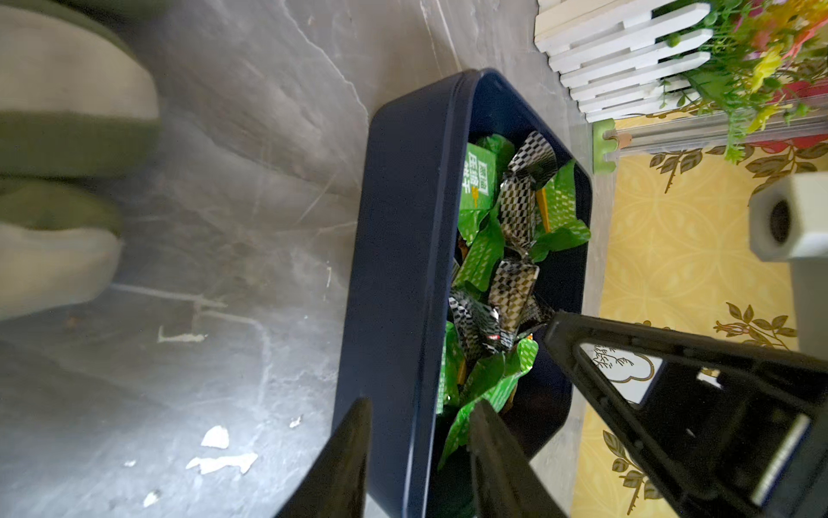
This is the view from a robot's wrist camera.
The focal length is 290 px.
[request] What distance along the pointing axis separates the jaws from the dark blue storage box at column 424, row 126? Report lengths in centimeters. No need to be exact.
[reply] approximately 7 centimeters
[request] If the jaws kept going straight ahead, would they pass within 5 centimeters of the dark blue storage box? Write 1 for yes and 0 for no.
[reply] 0
